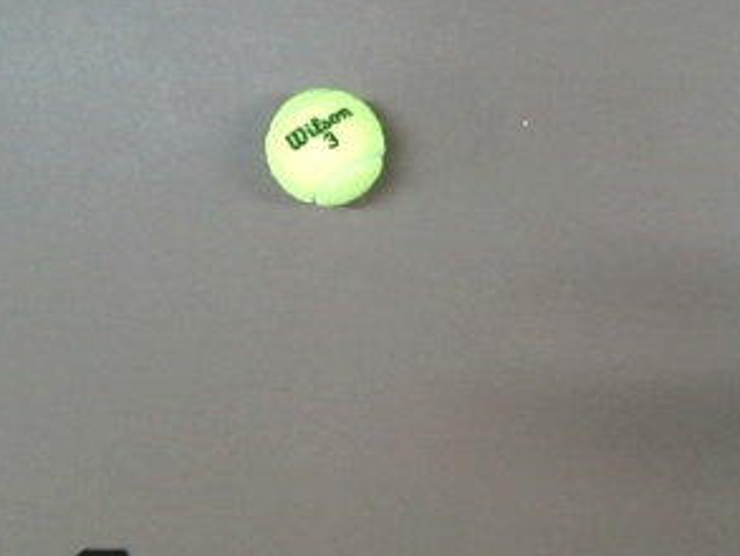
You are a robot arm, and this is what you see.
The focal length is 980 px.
Checking: how far is point x=29, y=13 from my camera right now, in centimeters? Digits only.
Answer: 62.1
Point x=564, y=11 — depth, in centimeters? Digits only.
Answer: 59.7
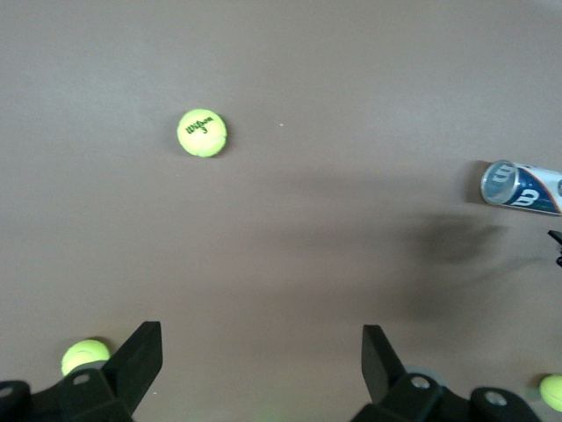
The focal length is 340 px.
Checking: how far is point x=320, y=307 from my camera right now, in centimeters? Digits only.
Answer: 62.4
Point x=225, y=291 — depth, in centimeters? Digits only.
Answer: 59.6
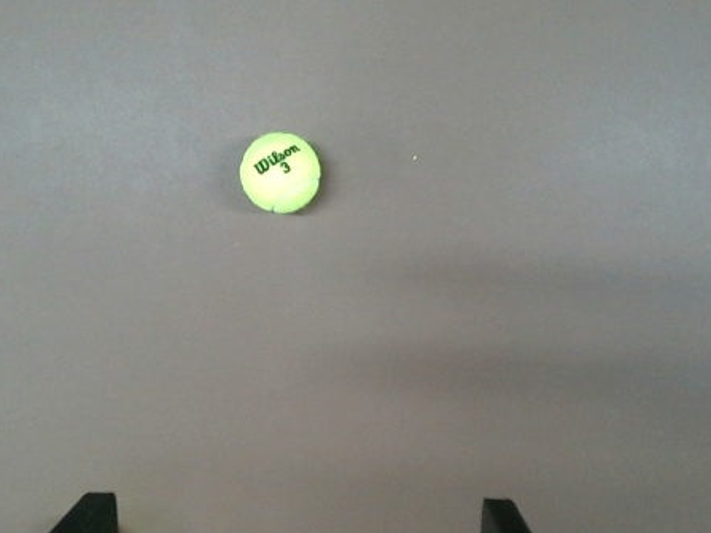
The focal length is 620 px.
Checking: how far is point x=501, y=326 from my camera right now, in centimeters? Digits only.
Answer: 60.1
Point x=155, y=513 — depth, in centimeters? Digits only.
Answer: 61.1
